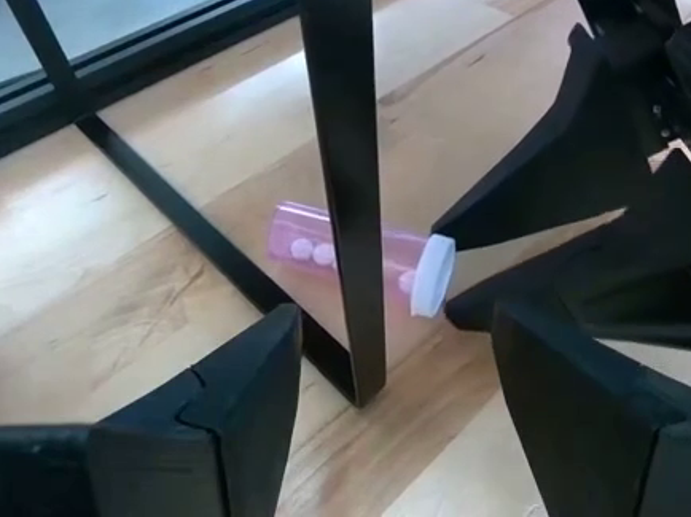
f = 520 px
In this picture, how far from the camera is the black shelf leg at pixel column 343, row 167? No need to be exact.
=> 3 inches from the camera.
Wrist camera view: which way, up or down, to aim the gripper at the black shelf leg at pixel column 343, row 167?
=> Move up in the image.
